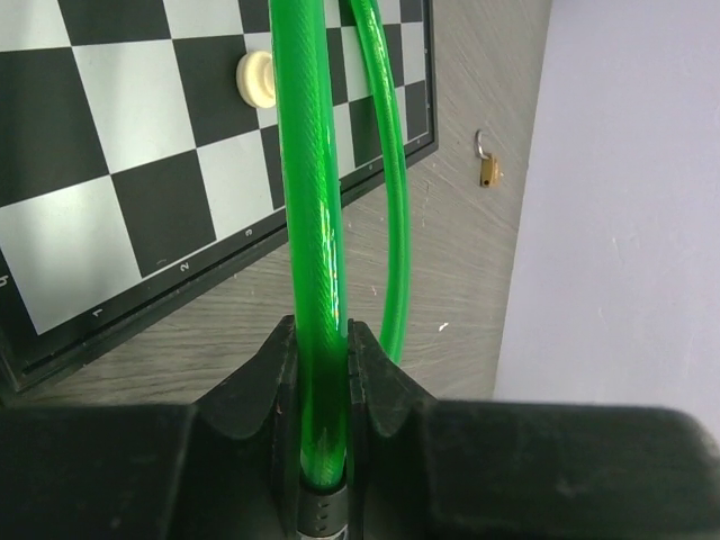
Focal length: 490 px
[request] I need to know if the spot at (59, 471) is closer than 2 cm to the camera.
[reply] No.
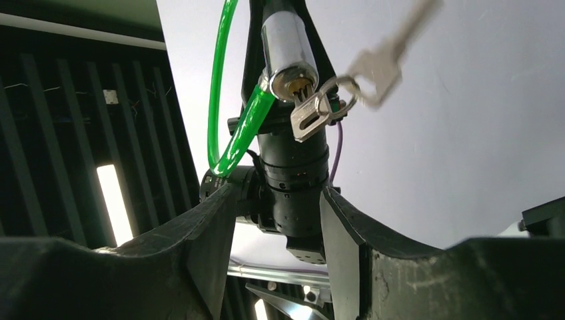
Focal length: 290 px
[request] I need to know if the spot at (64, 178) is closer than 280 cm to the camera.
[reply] Yes.
